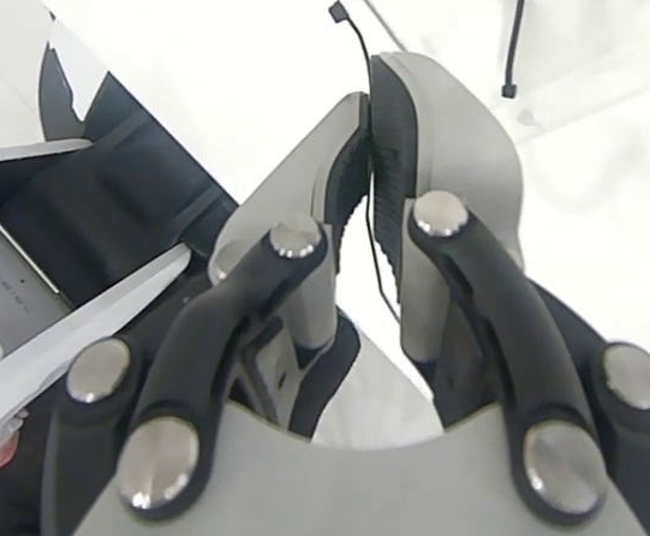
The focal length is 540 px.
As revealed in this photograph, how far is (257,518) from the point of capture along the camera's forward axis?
0.220 ft

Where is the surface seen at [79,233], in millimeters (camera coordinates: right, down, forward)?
(-303, -52, 713)

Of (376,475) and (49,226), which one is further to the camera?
(49,226)

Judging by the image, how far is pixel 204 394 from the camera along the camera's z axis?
0.074 m

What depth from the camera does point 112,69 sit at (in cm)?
27.1

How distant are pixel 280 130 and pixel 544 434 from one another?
199mm

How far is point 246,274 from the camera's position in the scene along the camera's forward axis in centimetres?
8.6

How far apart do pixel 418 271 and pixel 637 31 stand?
12.5cm

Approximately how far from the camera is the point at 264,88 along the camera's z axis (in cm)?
23.3

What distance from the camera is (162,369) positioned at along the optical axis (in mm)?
77

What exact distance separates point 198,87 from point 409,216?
7.67 inches

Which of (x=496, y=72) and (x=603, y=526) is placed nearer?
(x=603, y=526)

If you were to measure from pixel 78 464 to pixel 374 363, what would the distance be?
132.4 centimetres

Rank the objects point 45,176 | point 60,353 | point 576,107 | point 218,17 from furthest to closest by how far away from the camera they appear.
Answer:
1. point 45,176
2. point 60,353
3. point 218,17
4. point 576,107

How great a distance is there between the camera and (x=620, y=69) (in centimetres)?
15.8

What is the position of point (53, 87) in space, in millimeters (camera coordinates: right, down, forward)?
(-422, -280, 818)

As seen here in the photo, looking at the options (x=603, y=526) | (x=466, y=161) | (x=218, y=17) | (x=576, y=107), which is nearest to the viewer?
(x=603, y=526)

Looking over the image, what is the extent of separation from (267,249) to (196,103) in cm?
19.3

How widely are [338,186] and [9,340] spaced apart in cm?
61.8

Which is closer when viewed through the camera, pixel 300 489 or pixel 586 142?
pixel 300 489

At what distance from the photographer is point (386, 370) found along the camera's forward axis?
137.0cm

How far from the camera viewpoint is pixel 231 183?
276mm

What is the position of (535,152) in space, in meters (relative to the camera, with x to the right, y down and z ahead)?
(0.078, -0.042, 0.191)
